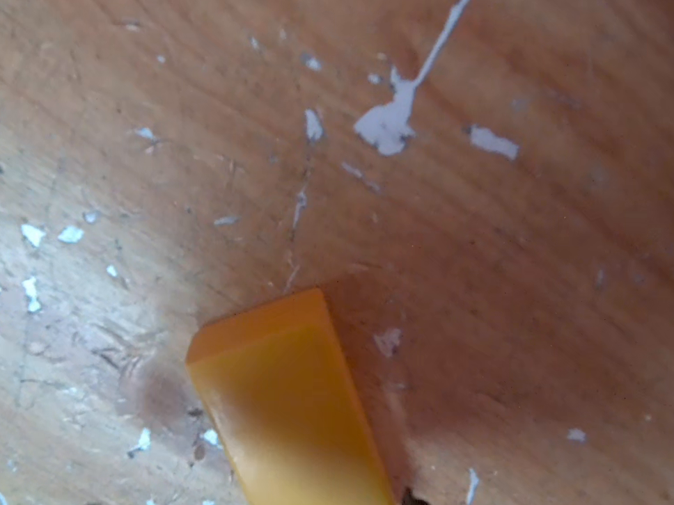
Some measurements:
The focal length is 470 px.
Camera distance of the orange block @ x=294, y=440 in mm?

95

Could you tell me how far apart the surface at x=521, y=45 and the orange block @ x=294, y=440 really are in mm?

83

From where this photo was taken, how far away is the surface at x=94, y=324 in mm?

98

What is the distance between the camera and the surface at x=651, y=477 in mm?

126

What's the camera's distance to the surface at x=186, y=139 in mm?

90

